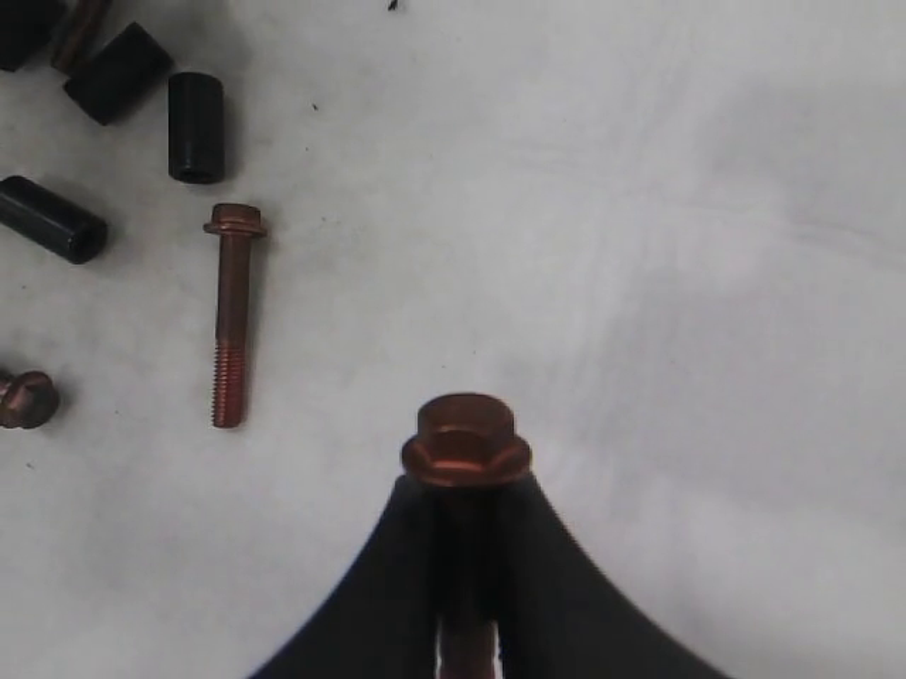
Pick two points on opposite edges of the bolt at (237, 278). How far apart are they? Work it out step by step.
Actual size ≈ 7.2 cm
Opposite edges: (234, 203), (243, 414)
Size in pixels = √((243 − 234)² + (414 − 203)²) = 211 px
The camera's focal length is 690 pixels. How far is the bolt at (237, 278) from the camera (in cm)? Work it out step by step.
Depth = focal length × actual size ÷ size in pixels = 690 × 7.2 ÷ 211 = 23.5 cm
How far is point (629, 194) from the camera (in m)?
0.238
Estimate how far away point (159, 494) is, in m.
0.238
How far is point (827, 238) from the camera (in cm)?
23.3
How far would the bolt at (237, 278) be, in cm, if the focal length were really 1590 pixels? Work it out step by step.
Depth = focal length × actual size ÷ size in pixels = 1590 × 7.2 ÷ 211 = 54.3 cm
